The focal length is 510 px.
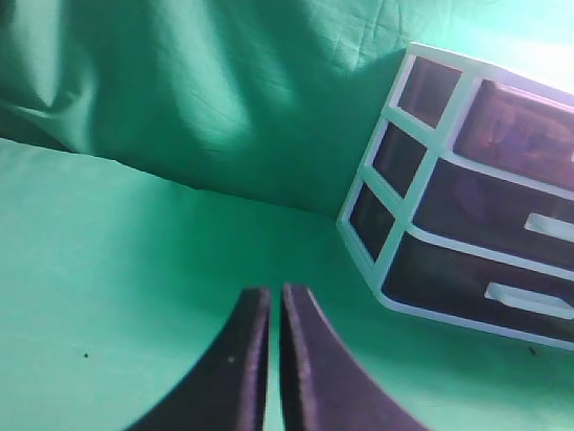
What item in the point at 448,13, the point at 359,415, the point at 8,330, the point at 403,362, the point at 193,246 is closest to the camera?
the point at 359,415

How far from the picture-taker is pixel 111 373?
376mm

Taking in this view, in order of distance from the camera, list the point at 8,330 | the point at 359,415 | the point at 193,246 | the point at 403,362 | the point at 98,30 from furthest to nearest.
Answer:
the point at 98,30 → the point at 193,246 → the point at 403,362 → the point at 8,330 → the point at 359,415

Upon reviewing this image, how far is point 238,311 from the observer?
10.2 centimetres

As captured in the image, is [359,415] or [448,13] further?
[448,13]

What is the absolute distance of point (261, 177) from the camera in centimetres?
77.1

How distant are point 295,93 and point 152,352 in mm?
442

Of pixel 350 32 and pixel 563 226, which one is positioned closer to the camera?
pixel 563 226

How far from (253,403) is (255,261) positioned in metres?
0.535

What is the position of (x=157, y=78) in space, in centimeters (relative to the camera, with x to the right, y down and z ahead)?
(-17.3, -18.3, 67.6)

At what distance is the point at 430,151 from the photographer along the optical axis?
23.13 inches

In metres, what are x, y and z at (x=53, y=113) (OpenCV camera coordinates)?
(-0.308, -0.135, 0.668)

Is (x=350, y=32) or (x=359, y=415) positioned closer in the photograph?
(x=359, y=415)

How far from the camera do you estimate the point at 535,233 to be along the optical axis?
60.7cm

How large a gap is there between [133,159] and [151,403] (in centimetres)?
43.5

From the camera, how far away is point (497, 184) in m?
0.575

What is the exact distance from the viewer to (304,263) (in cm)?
64.7

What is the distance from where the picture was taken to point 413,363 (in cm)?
53.1

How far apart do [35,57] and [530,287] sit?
2.192 ft

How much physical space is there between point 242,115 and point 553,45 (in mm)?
475

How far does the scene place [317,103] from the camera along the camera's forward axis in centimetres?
73.9

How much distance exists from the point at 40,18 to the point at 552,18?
70.1 cm

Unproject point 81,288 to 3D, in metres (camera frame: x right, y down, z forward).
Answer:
(-0.181, 0.064, 0.452)
